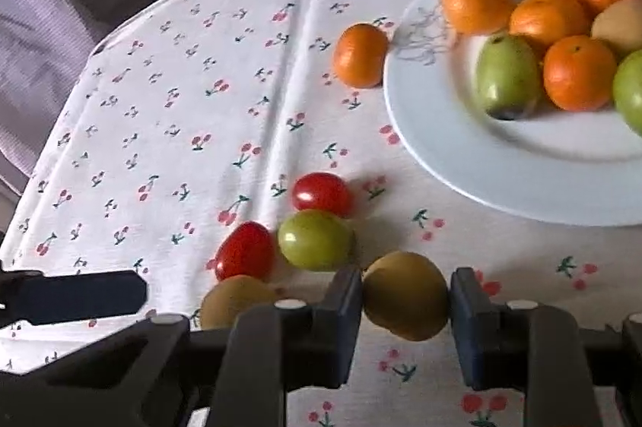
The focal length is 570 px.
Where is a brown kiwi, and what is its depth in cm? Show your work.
Location: (405, 295)
Edge pixels: (405, 251), (405, 340)
Size in pixels = 340 - 251 = 89 px
True size ≈ 2.3 cm
Depth = focal length * true size / size in pixels = 570 * 2.3 / 89 = 14.7 cm
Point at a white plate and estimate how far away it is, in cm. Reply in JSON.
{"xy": [600, 182], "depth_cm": 18.2}
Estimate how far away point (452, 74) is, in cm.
24.7
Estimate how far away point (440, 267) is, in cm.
19.7
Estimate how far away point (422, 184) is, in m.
0.225
